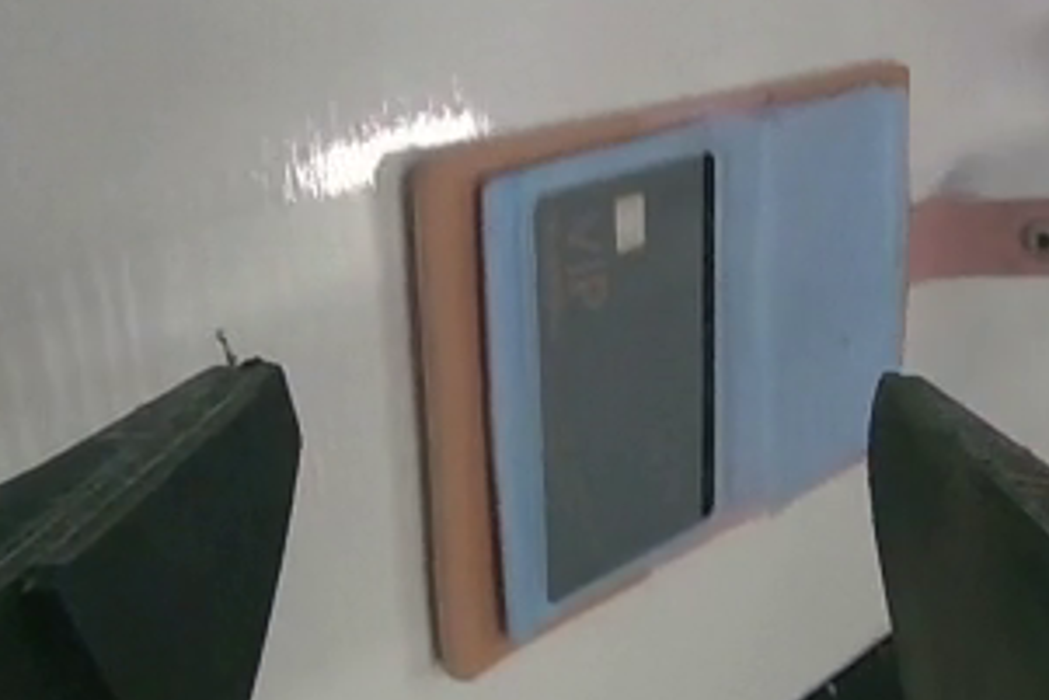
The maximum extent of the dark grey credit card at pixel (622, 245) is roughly 85 millimeters.
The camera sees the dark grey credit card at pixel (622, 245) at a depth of 277 millimeters.
